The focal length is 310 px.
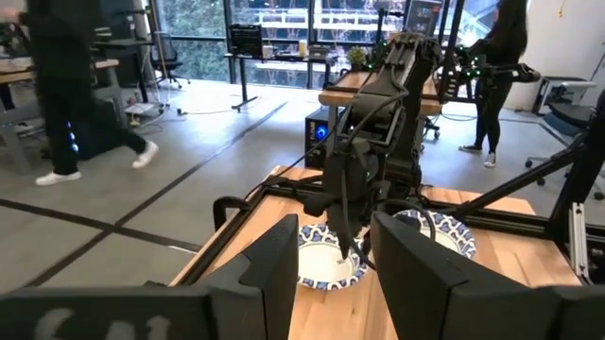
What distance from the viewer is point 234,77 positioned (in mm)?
5291

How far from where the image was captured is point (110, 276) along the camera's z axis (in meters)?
1.73

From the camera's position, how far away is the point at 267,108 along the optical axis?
4.80 metres

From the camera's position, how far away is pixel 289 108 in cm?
478.9

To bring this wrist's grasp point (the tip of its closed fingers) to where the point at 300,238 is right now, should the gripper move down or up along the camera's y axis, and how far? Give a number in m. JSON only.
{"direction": "down", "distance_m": 0.125}

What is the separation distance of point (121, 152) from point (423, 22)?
3.39 metres

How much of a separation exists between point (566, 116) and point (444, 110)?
1.93m

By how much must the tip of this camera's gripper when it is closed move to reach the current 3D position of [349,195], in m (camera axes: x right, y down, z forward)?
(0.049, 0.012, 0.302)

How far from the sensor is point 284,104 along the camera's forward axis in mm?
4969

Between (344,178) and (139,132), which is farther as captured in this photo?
(139,132)

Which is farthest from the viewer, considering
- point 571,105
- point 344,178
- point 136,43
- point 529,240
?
point 136,43

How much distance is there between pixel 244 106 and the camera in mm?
4857

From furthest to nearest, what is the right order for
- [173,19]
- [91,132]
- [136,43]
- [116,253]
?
[173,19] → [136,43] → [91,132] → [116,253]

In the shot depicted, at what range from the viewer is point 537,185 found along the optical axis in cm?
259.9

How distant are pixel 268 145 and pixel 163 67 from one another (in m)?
2.90

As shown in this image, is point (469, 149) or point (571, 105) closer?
point (571, 105)

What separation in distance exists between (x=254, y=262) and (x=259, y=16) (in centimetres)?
523.0

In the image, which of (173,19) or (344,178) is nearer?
(344,178)

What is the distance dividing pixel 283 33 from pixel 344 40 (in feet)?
3.16

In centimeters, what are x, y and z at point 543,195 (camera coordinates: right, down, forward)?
(191.6, 18.4, 244.4)

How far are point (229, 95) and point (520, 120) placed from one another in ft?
15.03

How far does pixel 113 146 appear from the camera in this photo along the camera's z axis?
11.166 ft

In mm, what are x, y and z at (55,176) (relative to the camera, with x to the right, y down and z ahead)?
(-2259, 27, 2734)

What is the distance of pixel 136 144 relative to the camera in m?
3.06

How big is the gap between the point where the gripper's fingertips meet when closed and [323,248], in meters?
0.58

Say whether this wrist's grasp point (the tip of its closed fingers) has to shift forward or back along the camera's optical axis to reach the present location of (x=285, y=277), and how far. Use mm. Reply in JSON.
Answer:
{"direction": "back", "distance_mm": 33}

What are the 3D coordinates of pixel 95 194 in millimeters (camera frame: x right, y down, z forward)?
(-1751, 175, 2535)
